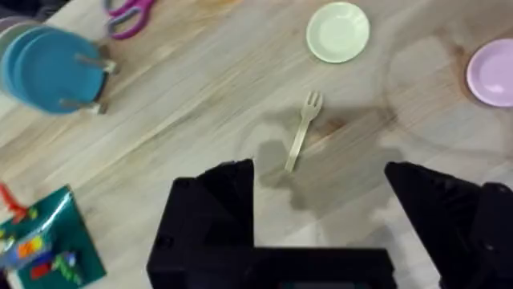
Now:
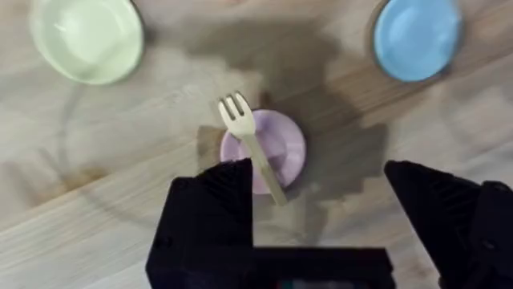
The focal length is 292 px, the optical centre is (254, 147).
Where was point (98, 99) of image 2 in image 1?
[338, 73]
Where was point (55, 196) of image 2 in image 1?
[313, 143]
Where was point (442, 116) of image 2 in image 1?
out of view
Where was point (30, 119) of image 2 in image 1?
[298, 93]
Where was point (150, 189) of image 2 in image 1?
[377, 131]
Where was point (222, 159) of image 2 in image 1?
[433, 97]
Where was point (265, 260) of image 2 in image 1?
on the gripper
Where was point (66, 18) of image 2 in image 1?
[320, 26]
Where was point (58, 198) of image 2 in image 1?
[315, 145]
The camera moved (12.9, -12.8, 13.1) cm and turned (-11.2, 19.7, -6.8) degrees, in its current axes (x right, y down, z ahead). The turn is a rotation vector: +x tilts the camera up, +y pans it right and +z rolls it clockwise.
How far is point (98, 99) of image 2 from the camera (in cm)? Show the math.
In image 1: (338, 73)
Lens distortion: small
Without the rotation = (338, 73) rotated by (11.2, -19.7, 6.8) degrees = (249, 18)
Parallax in x = 249 - 98 = 151 px
Pixels from centre = 249 - 254 = -5 px
Depth = (focal length · move right - pixels from centre · move ahead) / parallax = (292 · 12.9 - (-5) · 13.1) / 151 = (3766.8 - (-65.5)) / 151 = 3832.3 / 151 = 25.4 cm
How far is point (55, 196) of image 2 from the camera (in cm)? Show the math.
In image 1: (313, 143)
Lens distortion: small
Without the rotation = (313, 143) rotated by (11.2, -19.7, 6.8) degrees = (215, 86)
Parallax in x = 215 - 55 = 160 px
Pixels from centre = 215 - 254 = -39 px
Depth = (focal length · move right - pixels from centre · move ahead) / parallax = (292 · 12.9 - (-39) · 13.1) / 160 = (3766.8 - (-510.9)) / 160 = 4277.7 / 160 = 26.7 cm
